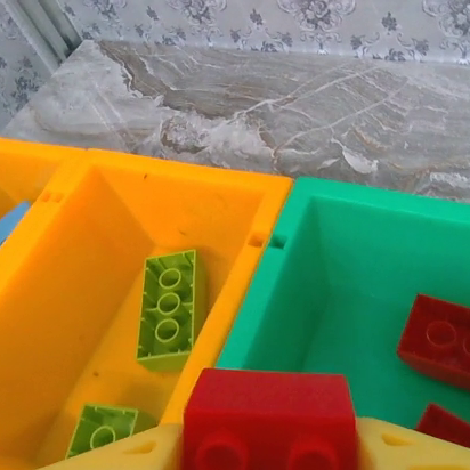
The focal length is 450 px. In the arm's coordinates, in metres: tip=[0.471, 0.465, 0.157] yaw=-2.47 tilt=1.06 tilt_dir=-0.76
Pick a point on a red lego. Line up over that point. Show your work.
Red lego: pixel (269, 438)
Spot straight below the gripper: (267, 442)
Error right in the image ≈ 0.004 m
Error up in the image ≈ -0.003 m
Image right, in the arm's axes = (cos(yaw), sin(yaw)) = (cos(-2.47), sin(-2.47)) = (-0.783, -0.622)
Image up, in the arm's axes = (-sin(yaw), cos(yaw)) = (0.622, -0.783)
Move = error right · image right + error up · image up = 0.004 · (-0.783, -0.622) + (-0.003) · (0.622, -0.783) = (-0.005, 0.000) m
Goal = tip + move = (0.471, 0.465) + (-0.005, 0.000) = (0.466, 0.465) m
Length of the move = √((-0.005)² + 0.000²) = 0.005 m
Lined up before moving (within 0.02 m)? 0.005 < 0.02, so yes
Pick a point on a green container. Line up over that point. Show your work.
Green container: pixel (350, 256)
Spot straight below the gripper: (267, 442)
Error right in the image ≈ 0.022 m
Error up in the image ≈ 0.102 m
Image right, in the arm's axes = (cos(yaw), sin(yaw)) = (cos(-2.47), sin(-2.47)) = (-0.783, -0.622)
Image up, in the arm's axes = (-sin(yaw), cos(yaw)) = (0.622, -0.783)
Move = error right · image right + error up · image up = 0.022 · (-0.783, -0.622) + 0.102 · (0.622, -0.783) = (0.046, -0.094) m
Goal = tip + move = (0.471, 0.465) + (0.046, -0.094) = (0.517, 0.371) m
Length of the move = √(0.046² + (-0.094)²) = 0.105 m
Lined up before moving (within 0.02 m)? 0.105 ≥ 0.02, so no
